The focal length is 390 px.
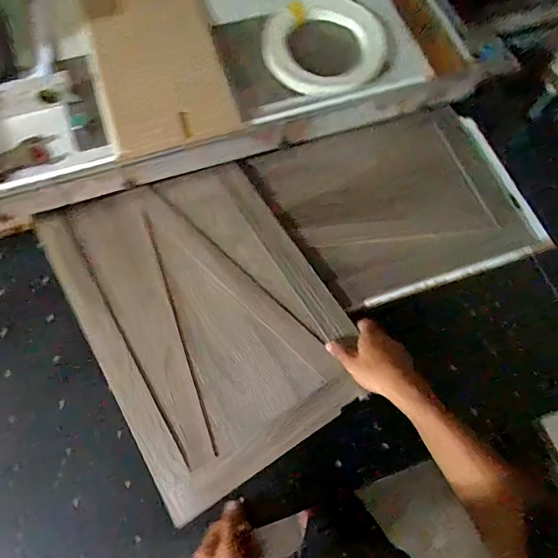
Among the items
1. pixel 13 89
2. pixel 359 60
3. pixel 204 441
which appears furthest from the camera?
pixel 359 60

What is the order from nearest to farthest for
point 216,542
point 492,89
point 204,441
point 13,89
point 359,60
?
point 216,542, point 204,441, point 13,89, point 359,60, point 492,89

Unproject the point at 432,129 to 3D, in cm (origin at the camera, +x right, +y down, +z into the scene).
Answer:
(34.4, -33.5, 88.3)

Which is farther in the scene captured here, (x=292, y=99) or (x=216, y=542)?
(x=292, y=99)

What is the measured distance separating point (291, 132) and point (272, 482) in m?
0.622

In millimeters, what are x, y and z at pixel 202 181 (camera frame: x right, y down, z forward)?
(-151, -193, 777)

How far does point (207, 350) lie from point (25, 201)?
0.431 metres

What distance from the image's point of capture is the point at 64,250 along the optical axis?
72.3cm

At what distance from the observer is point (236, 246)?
0.724 meters

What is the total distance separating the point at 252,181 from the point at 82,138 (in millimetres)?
312

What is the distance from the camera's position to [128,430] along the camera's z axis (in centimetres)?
62.9

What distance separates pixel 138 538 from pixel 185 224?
1.689 feet

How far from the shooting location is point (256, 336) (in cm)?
65.7

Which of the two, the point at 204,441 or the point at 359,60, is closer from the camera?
the point at 204,441

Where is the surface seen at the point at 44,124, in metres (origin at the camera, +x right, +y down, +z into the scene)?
(-0.412, -0.272, 0.694)

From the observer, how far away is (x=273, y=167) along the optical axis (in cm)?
78.6

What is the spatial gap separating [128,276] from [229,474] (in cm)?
37.6

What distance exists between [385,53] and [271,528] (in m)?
0.870

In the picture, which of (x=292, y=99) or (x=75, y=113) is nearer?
(x=75, y=113)

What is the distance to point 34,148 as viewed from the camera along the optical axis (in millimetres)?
672

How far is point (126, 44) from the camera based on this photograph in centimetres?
74.6

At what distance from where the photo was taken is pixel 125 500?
613 mm

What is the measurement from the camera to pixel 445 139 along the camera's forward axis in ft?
2.792
